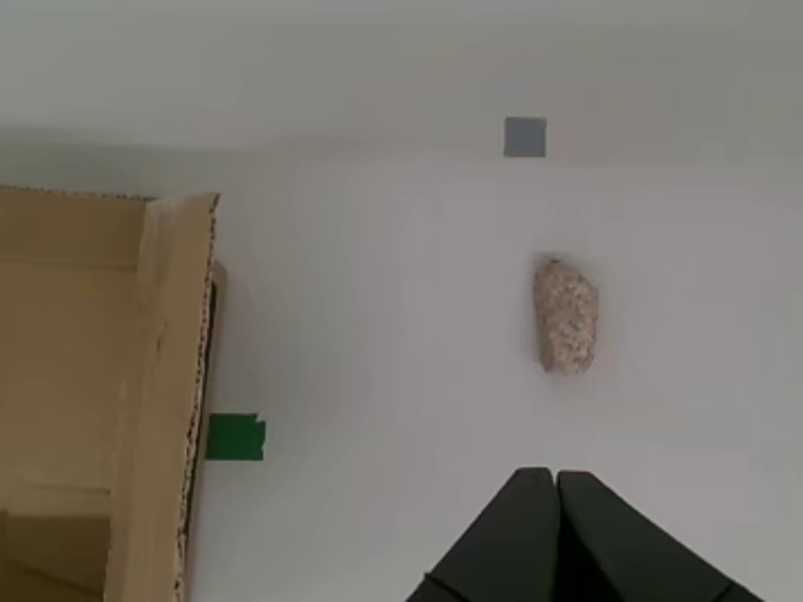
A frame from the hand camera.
Quick one: is the rock under 0.7 inches wide? no
Camera-to-rock range? approx. 19 inches
